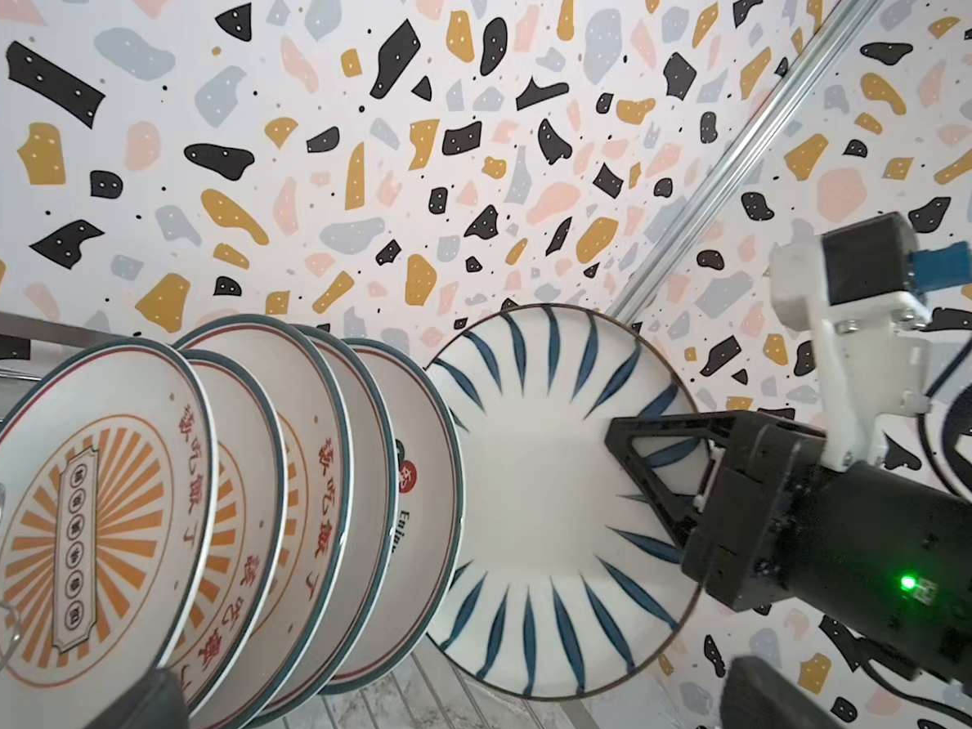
[request] The striped plate at <535, 498> within 56 centimetres of the fingers' ends?
(1) No (2) Yes
[reply] (2)
[request] How far should the hand move laterally to line up with the racked plates at <83, 514>?
(1) left 17.0 centimetres (2) right 17.0 centimetres
[reply] (1)
[request] Compute the distance along the gripper's forward axis from the finger tips to the racked plates at <83, 514>.
(1) 7.5 centimetres (2) 14.5 centimetres
[reply] (2)
